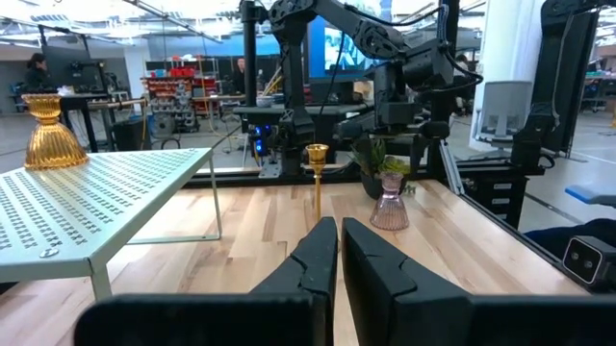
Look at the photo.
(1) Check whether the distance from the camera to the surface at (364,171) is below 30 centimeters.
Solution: no
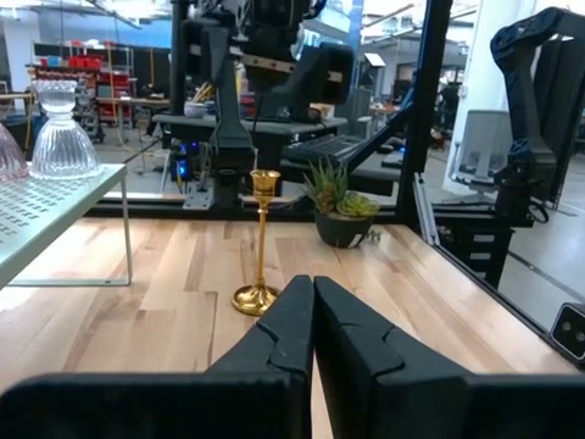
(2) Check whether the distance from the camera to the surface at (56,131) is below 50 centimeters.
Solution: yes
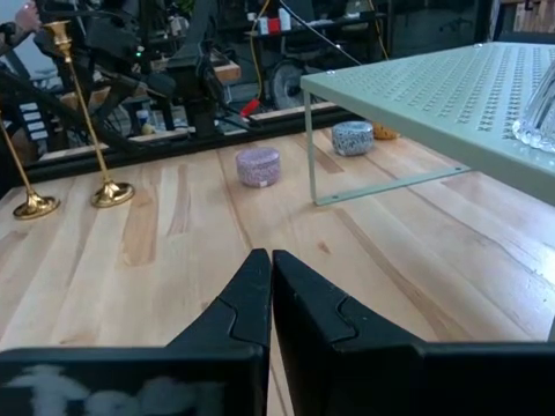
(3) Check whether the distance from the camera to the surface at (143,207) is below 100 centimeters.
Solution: yes
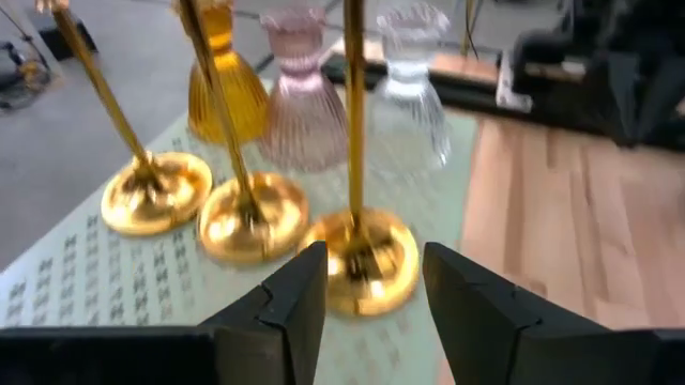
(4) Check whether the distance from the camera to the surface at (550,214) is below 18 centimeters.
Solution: no
